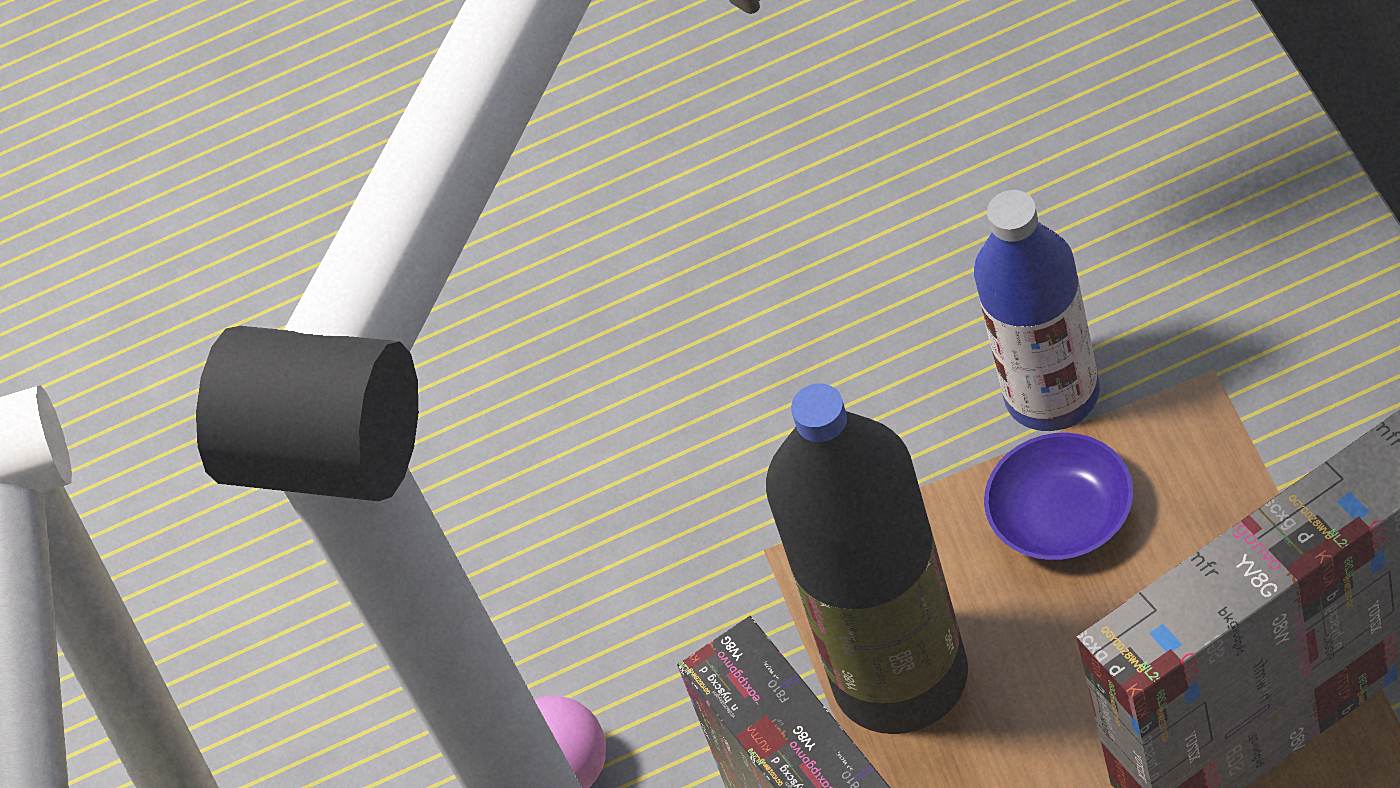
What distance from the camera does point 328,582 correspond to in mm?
2738

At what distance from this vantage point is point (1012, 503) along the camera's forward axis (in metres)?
2.66

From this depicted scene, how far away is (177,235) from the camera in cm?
292.7

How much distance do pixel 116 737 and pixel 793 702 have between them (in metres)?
0.40

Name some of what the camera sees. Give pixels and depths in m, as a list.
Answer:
- bottle (1035, 317): 2.587 m

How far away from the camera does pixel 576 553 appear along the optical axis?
2.71m

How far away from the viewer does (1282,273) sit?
2.73m

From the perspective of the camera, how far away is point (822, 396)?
2.36 m

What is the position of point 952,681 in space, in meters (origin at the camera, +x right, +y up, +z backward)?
(0.158, -0.180, -2.576)

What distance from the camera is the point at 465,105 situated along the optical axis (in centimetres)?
200.4

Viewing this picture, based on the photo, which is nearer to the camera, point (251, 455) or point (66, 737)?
point (251, 455)

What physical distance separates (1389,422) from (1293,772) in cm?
23.7

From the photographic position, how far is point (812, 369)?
275.7 centimetres

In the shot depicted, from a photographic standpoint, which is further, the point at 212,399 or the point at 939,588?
the point at 939,588

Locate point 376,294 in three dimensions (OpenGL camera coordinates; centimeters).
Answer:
(-15.0, 4.6, -190.7)

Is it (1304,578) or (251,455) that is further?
(1304,578)

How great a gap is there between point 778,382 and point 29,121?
24.81 inches

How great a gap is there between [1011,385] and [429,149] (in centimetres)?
77.0
